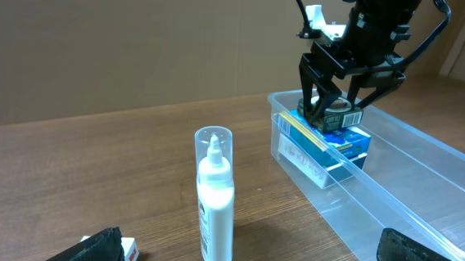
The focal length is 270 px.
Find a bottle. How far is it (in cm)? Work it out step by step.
Position in the image: (214, 138)
Opposite edges: (198, 200), (233, 198)
Apparent size = √((233 - 198)² + (200 - 198)²) = 35 px
Real size ≈ 2.8 cm
Depth = focal length · real size / apparent size = 270 · 2.8 / 35 = 21.6 cm
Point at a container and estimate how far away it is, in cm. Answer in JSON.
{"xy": [423, 191], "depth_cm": 37.0}
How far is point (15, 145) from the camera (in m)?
0.431
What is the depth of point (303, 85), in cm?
33.5
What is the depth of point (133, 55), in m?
0.512
